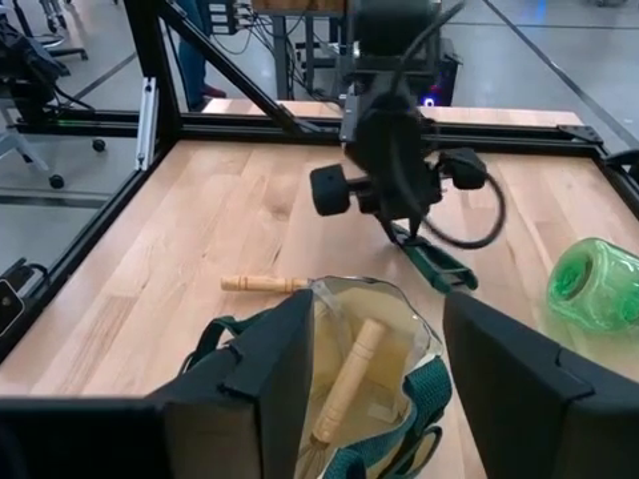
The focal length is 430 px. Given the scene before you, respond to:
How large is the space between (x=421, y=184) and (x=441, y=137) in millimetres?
376

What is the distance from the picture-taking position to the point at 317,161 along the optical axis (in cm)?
69.1

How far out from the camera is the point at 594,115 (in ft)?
9.15

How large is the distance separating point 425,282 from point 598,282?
0.558 ft

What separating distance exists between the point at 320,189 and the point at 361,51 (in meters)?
0.15

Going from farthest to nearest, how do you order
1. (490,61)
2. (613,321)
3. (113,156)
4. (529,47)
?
(529,47), (490,61), (113,156), (613,321)

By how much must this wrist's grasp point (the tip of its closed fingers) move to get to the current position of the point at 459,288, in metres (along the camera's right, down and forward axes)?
(0.138, 0.035, 0.361)

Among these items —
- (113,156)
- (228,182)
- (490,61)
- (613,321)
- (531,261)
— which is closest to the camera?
(613,321)

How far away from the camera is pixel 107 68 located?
3.16m

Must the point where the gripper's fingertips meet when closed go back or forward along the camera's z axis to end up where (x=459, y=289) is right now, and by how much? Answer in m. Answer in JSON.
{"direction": "forward", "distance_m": 0.360}

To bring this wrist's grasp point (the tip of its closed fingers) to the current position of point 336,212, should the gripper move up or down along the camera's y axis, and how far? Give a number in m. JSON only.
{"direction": "up", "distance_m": 0.048}

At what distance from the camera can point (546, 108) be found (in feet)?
9.49

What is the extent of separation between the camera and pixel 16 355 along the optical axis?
1.382 feet

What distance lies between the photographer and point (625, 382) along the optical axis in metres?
0.06

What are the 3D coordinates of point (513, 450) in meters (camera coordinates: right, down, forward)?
(0.033, 0.036, 0.071)

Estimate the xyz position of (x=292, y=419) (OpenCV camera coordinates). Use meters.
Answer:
(-0.005, 0.034, 0.082)

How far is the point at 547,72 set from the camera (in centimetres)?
340.7

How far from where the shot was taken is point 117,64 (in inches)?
127.28

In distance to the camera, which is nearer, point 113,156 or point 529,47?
point 113,156

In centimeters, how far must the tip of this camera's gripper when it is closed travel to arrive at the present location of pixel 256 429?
5.5

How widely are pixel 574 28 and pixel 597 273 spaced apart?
520.4 centimetres

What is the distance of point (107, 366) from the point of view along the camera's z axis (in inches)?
16.10

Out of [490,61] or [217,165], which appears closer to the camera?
[217,165]

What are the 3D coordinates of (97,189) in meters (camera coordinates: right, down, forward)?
(-1.045, -0.236, 2.102)

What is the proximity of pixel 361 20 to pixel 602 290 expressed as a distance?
0.33 metres

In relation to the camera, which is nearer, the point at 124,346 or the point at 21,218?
the point at 124,346

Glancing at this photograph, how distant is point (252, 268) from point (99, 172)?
2.04m
